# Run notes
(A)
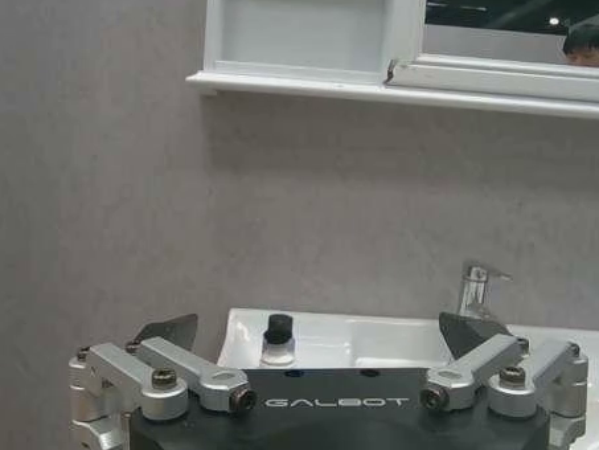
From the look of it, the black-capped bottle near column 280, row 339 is 570 mm from the camera.
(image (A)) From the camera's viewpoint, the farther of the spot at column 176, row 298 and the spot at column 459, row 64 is the spot at column 176, row 298.
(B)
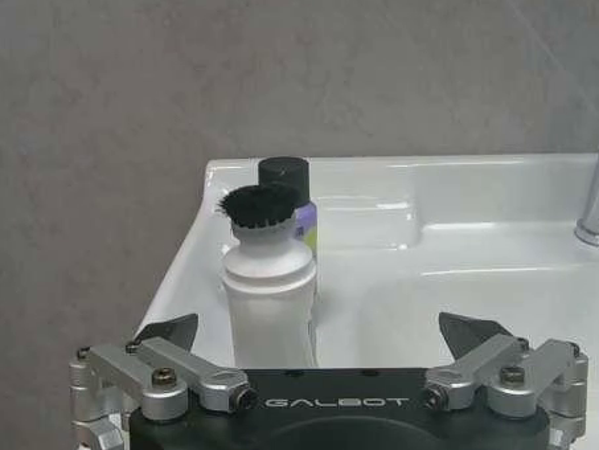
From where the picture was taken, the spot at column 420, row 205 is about 534 mm away.
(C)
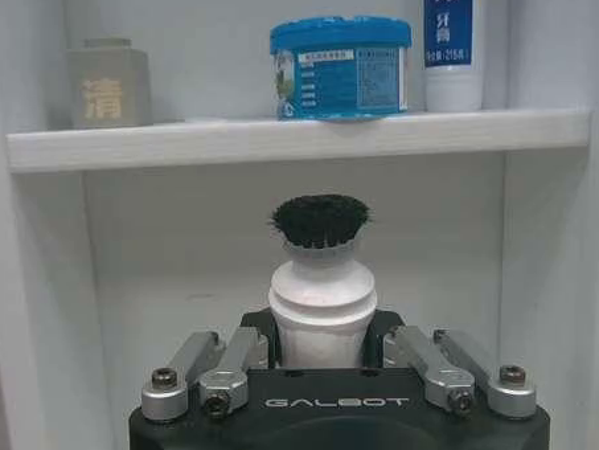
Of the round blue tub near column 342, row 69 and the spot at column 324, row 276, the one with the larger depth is the round blue tub near column 342, row 69.
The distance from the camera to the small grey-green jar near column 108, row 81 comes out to 257 mm.
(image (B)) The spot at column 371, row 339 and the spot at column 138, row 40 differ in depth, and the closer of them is the spot at column 371, row 339.
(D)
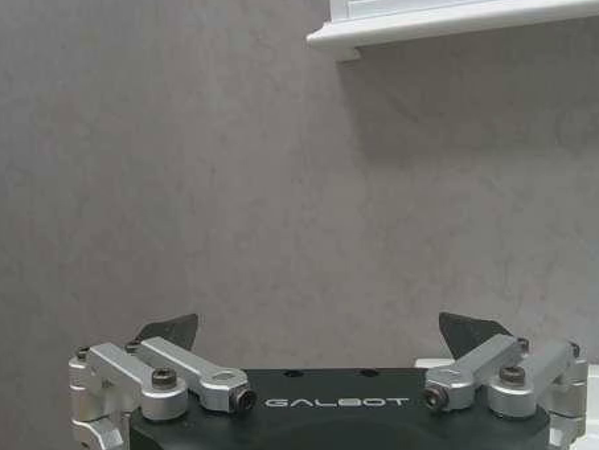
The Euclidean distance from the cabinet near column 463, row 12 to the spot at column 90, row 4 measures 503 mm.
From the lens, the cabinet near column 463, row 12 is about 454 mm away.
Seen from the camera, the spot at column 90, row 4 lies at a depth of 691 mm.
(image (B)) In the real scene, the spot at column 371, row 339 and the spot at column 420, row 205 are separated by 191 mm, point to point.
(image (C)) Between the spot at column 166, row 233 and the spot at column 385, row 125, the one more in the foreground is the spot at column 385, row 125.
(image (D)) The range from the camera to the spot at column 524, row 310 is 601 mm.
